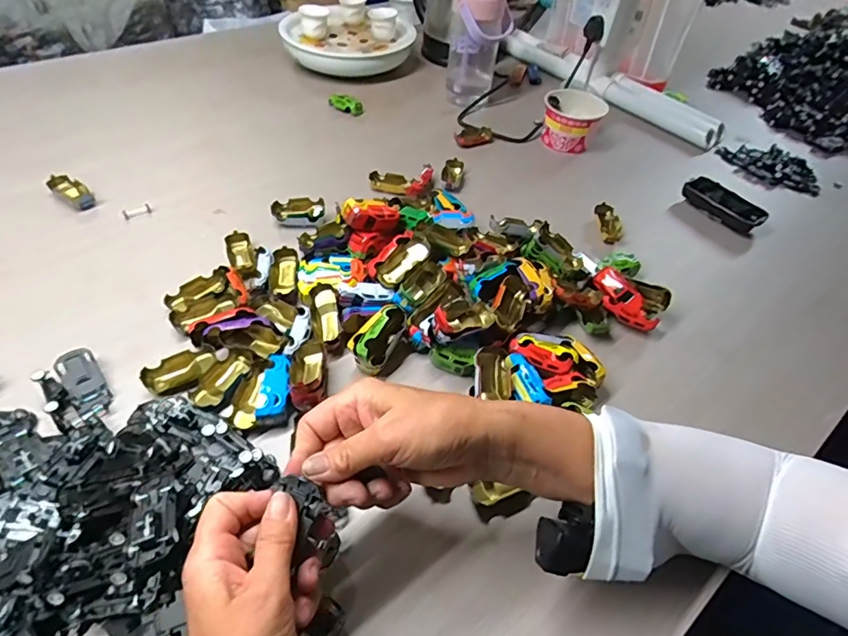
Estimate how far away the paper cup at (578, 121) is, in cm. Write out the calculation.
Edges: (544, 112), (608, 112)
Real size: about 10.2 cm
Size in pixels = 608 - 544 = 64 px
Focal length: about 500 px
Depth = focal length * real size / size in pixels = 500 * 10.2 / 64 = 79.7 cm
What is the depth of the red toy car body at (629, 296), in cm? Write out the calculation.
Edges: (596, 272), (653, 330)
Real size: about 8.9 cm
Size in pixels = sqrt((653 - 596)^2 + (330 - 272)^2) = 81 px
Depth = focal length * real size / size in pixels = 500 * 8.9 / 81 = 54.9 cm
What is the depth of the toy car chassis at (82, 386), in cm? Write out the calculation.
Edges: (67, 352), (100, 415)
Real size: about 6.5 cm
Size in pixels = sqrt((100 - 67)^2 + (415 - 352)^2) = 71 px
Depth = focal length * real size / size in pixels = 500 * 6.5 / 71 = 45.8 cm
